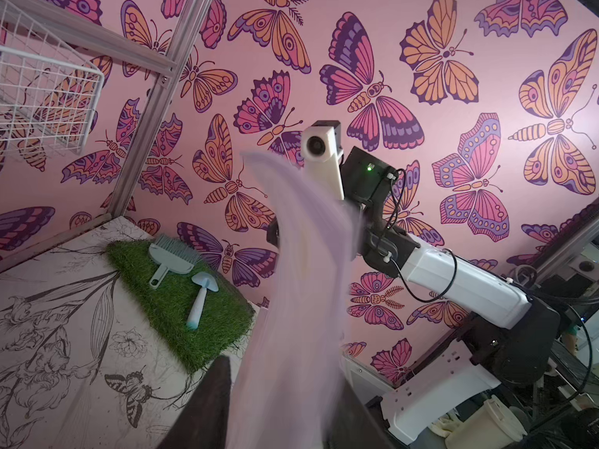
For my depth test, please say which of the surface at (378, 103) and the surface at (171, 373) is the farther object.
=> surface at (378, 103)
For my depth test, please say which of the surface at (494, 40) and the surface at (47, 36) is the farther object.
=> surface at (494, 40)
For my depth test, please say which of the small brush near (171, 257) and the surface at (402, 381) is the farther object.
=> surface at (402, 381)
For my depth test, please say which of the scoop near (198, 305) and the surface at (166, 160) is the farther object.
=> surface at (166, 160)
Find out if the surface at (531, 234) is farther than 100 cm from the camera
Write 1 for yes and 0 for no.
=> 0
